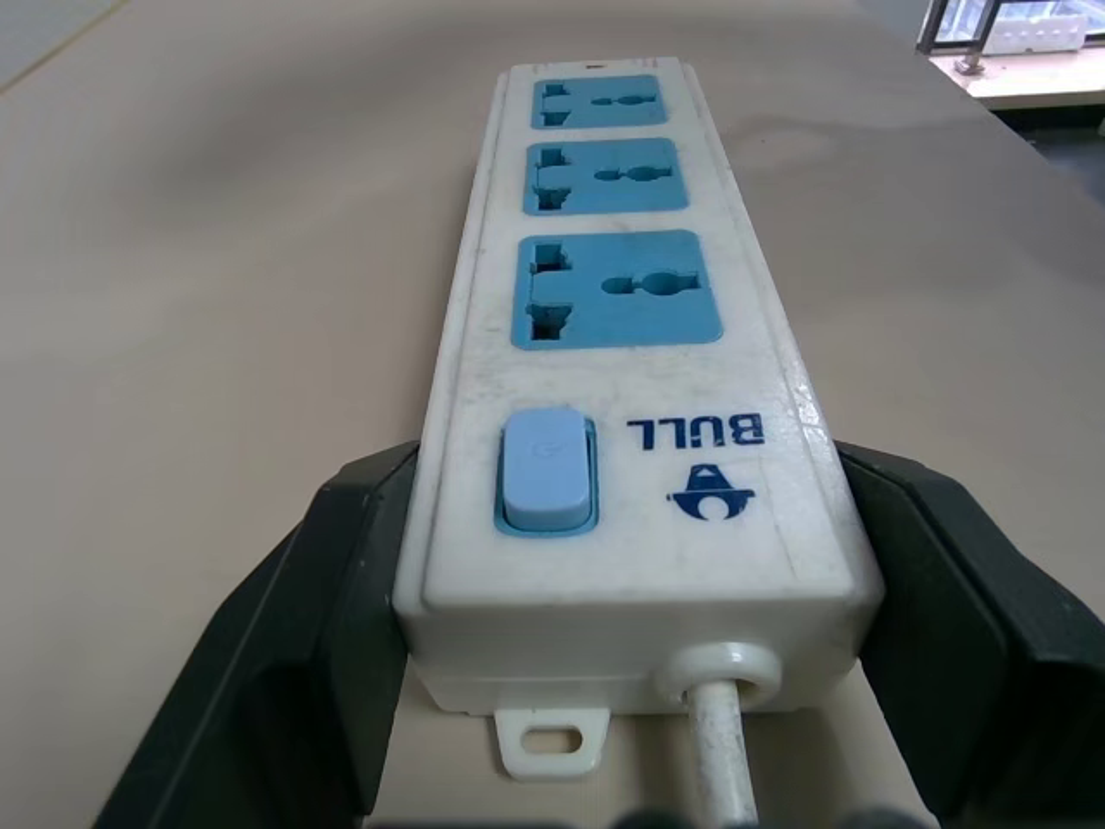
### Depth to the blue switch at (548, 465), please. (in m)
0.082 meters from the camera.

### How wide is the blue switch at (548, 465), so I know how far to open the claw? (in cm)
1.2 centimeters or so.

